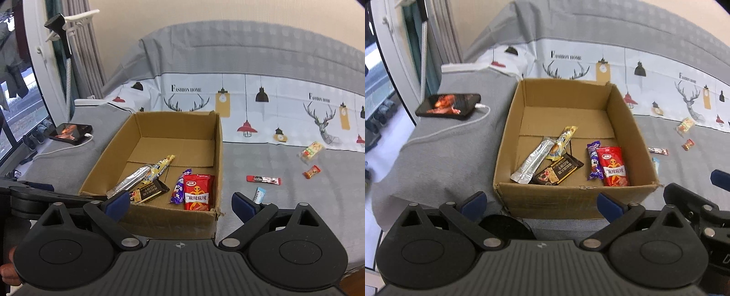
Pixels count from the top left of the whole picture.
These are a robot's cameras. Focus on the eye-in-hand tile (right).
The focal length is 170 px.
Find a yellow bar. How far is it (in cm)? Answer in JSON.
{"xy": [563, 142], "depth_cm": 41.2}
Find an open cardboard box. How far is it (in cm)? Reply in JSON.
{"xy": [511, 127], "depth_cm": 36.7}
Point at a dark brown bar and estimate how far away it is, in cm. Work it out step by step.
Position in the image: (558, 169)
Endpoints: (550, 164), (562, 181)
Apparent span = sqrt((562 - 550)**2 + (181 - 164)**2) = 21 px
Actual span ~ 4.7 cm
Depth = focal length * actual span / apparent span = 170 * 4.7 / 21 = 38.0 cm
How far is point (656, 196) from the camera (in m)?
0.35
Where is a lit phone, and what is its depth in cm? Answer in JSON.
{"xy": [448, 106], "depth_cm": 31.3}
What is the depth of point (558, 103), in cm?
51.6
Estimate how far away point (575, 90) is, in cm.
47.9
